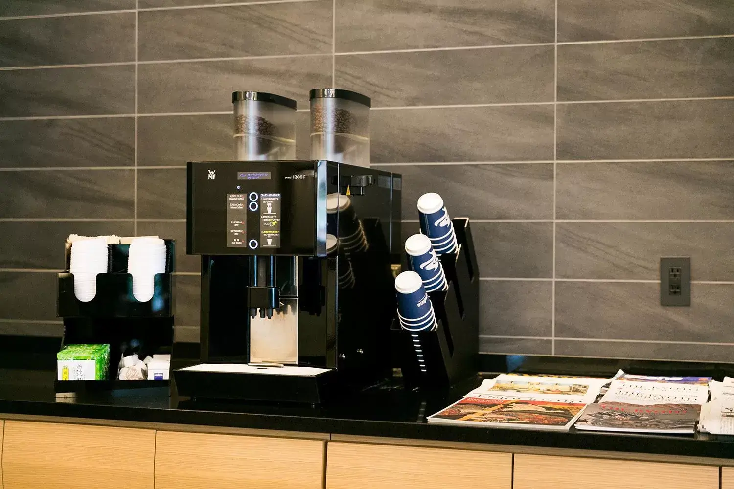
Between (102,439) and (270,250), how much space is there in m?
0.54

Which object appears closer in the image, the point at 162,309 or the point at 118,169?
the point at 162,309

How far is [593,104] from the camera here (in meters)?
2.06

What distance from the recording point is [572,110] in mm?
2072

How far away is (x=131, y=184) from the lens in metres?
2.39

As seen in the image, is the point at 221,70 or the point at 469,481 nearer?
the point at 469,481

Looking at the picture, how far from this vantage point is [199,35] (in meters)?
2.35

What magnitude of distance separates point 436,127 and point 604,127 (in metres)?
0.45

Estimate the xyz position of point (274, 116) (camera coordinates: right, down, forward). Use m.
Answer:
(-0.22, -0.30, 1.80)

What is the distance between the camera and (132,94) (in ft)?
7.86

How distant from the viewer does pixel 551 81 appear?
82.1 inches

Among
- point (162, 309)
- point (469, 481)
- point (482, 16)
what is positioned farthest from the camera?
point (482, 16)

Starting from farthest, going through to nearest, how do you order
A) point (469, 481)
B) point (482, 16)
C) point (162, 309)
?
point (482, 16), point (162, 309), point (469, 481)

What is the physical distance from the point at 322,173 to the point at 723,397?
99 cm

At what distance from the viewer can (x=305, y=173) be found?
1.56 m

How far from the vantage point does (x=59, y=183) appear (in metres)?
2.44

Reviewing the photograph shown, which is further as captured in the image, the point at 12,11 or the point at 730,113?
the point at 12,11

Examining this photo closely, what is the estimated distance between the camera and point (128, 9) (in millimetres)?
2395

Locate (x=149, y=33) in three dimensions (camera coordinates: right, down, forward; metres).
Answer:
(-0.67, -0.65, 2.38)

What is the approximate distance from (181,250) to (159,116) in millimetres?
421

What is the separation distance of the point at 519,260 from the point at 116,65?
1381 mm

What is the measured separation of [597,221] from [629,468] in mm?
851

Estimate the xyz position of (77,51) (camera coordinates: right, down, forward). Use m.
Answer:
(-0.92, -0.61, 2.44)
